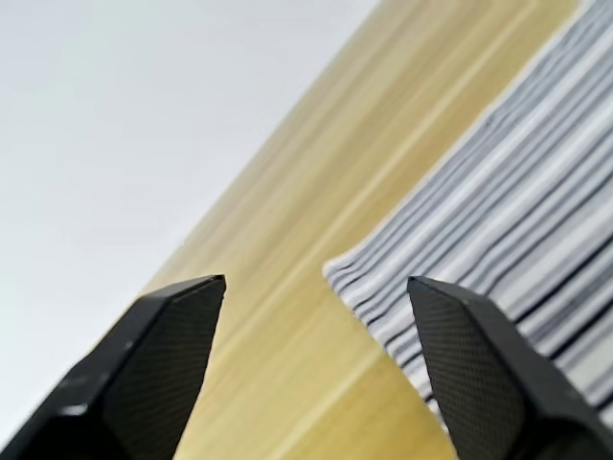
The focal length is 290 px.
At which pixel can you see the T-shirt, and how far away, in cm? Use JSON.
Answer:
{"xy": [537, 193], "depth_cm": 16.1}

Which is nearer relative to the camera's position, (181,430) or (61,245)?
(181,430)

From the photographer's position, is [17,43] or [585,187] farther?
[17,43]

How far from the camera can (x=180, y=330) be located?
0.070 metres

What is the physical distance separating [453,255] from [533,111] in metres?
0.107

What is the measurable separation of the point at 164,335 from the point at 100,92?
0.516 metres

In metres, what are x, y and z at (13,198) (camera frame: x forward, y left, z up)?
(0.443, 0.459, 0.076)

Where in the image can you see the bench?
(315, 193)

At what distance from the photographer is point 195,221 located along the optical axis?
538mm

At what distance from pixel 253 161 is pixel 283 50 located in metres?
0.178

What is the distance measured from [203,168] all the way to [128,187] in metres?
0.125

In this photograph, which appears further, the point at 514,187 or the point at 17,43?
the point at 17,43

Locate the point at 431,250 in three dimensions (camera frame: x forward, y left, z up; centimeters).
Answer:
(18.6, -7.8, -0.2)

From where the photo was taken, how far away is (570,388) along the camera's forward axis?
48 millimetres

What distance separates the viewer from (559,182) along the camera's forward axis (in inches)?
6.14

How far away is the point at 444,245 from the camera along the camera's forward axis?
18.2 centimetres

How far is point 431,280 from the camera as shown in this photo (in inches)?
3.49

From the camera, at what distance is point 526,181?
168 mm

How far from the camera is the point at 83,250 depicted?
50.6 cm
